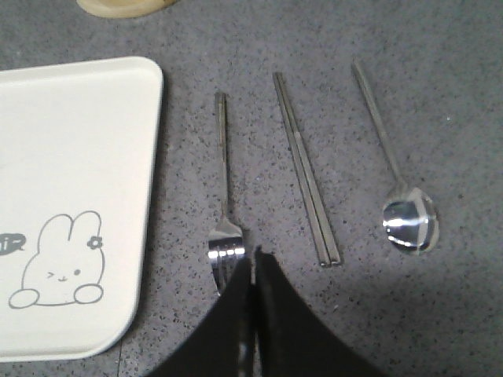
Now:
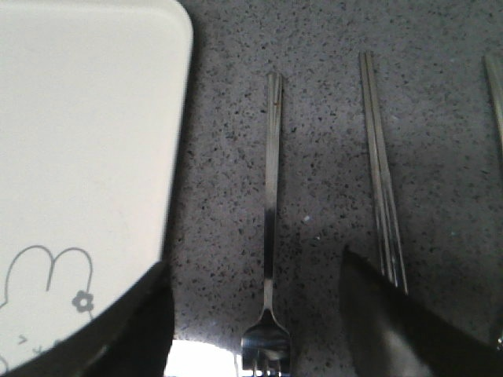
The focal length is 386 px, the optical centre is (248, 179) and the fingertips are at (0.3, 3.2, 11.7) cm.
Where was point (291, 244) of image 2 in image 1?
[239, 185]
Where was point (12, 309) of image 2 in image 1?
[43, 256]
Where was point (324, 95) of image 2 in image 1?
[253, 99]
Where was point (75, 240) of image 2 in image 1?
[87, 206]
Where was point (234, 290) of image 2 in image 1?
[203, 219]
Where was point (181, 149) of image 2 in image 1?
[160, 143]
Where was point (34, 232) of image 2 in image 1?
[57, 207]
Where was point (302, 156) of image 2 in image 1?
[242, 134]
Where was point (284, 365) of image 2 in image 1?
[239, 247]
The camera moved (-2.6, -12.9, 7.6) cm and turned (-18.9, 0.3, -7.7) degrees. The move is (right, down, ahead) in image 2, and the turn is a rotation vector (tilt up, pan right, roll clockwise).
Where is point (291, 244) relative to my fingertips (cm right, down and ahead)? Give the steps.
Match in image 1: (239, 185)
Lens distortion: small
Corrected for the turn = (239, 185) rotated by (18.9, -0.3, 7.7) degrees = (245, 52)
Parallax in y = 52 - 244 = -192 px
Pixels from centre = 52 - 179 = -127 px
Depth = (focal length · move down - pixels from centre · move ahead) / parallax = (386 · (-12.9) - (-127) · 7.6) / (-192) = (-4979.4 - (-965.2)) / (-192) = -4014.2 / (-192) = 20.9 cm
Right of the camera = (x - centre x) · depth / focal length = (291 - 248) · 20.9 / 386 = 2.3 cm
Down from the camera = (y - centre y) · depth / focal length = (244 - 179) · 20.9 / 386 = 3.5 cm
From the fingertips = (right, down, depth) - fingertips = (2.3, 3.5, 20.9) - (0.3, 3.2, 11.7) = (2.0, 0.3, 9.2) cm
Would closing now pinch that exact spot? no
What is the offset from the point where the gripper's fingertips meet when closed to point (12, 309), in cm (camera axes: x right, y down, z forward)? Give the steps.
Match in image 1: (43, 256)
Lens distortion: small
Corrected for the turn = (43, 256) rotated by (18.9, -0.3, 7.7) degrees = (40, 99)
Parallax in y = 99 - 309 = -210 px
Pixels from centre = 99 - 179 = -80 px
Depth = (focal length · move down - pixels from centre · move ahead) / parallax = (386 · (-12.9) - (-80) · 7.6) / (-210) = (-4979.4 - (-608)) / (-210) = -4371.4 / (-210) = 20.8 cm
Right of the camera = (x - centre x) · depth / focal length = (12 - 248) · 20.8 / 386 = -12.7 cm
Down from the camera = (y - centre y) · depth / focal length = (309 - 179) · 20.8 / 386 = 7.0 cm
From the fingertips = (right, down, depth) - fingertips = (-12.7, 7.0, 20.8) - (0.3, 3.2, 11.7) = (-13.0, 3.8, 9.1) cm
Would closing now pinch that exact spot? no
